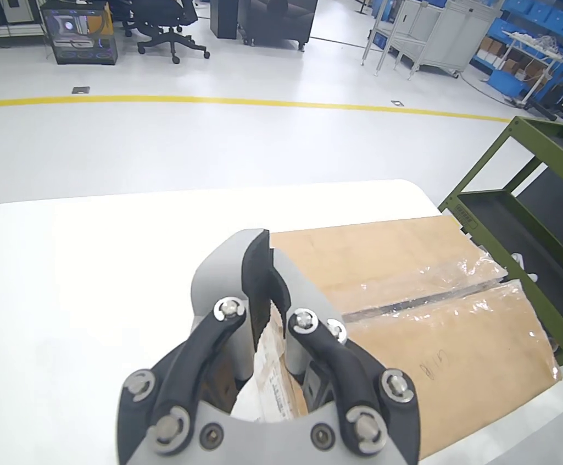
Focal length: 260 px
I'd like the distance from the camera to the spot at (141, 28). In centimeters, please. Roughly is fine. ~237 cm
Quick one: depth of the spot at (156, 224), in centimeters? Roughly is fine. ~49 cm
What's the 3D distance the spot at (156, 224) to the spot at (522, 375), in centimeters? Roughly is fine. ~56 cm
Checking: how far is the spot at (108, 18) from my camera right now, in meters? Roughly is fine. ~2.03 m
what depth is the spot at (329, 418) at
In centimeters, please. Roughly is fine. ~6 cm
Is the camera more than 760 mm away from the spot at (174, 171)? yes
